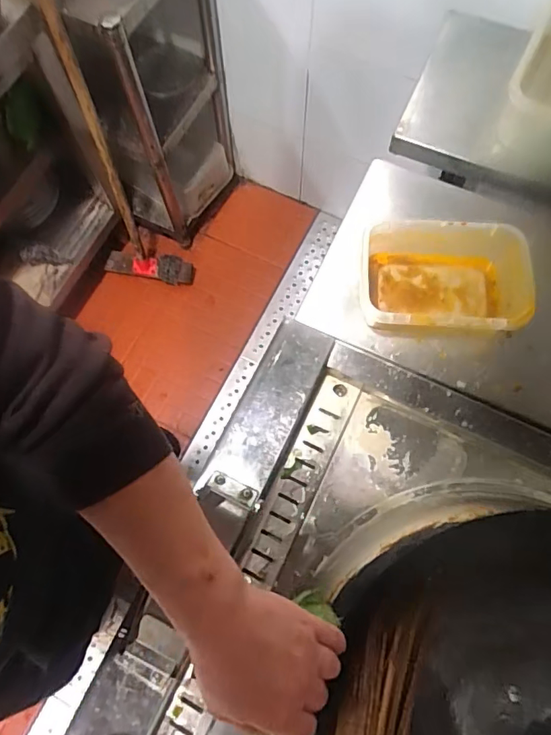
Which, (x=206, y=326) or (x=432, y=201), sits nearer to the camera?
(x=432, y=201)

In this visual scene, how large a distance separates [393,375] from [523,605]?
289 mm

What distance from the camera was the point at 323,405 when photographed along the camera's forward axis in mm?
699

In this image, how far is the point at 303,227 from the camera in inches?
64.87

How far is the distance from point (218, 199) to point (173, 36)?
452mm

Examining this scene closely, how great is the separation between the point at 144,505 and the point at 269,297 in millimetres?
1269

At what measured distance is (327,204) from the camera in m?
1.617

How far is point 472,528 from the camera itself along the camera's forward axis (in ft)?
1.549

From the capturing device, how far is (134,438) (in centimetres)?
38.7

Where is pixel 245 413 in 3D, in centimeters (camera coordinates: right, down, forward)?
(-3.8, 5.9, 64.9)

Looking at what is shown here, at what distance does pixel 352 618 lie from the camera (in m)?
0.487

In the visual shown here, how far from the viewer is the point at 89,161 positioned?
47.92 inches

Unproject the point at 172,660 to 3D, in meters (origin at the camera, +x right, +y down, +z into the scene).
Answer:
(-0.107, 0.303, 0.535)

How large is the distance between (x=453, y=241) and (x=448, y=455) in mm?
288

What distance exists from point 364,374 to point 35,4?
2.924ft

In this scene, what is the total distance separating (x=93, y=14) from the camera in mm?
850

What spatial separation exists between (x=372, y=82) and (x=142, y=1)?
21.27 inches

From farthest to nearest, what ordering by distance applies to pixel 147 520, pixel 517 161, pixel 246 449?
pixel 517 161, pixel 246 449, pixel 147 520

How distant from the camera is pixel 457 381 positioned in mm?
654

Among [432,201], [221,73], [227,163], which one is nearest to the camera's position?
[432,201]

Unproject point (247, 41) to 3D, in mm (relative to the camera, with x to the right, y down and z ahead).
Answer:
(-71, -841, 1235)

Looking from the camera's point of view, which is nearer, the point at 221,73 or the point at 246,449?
the point at 246,449

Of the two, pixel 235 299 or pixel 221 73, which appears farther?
pixel 235 299
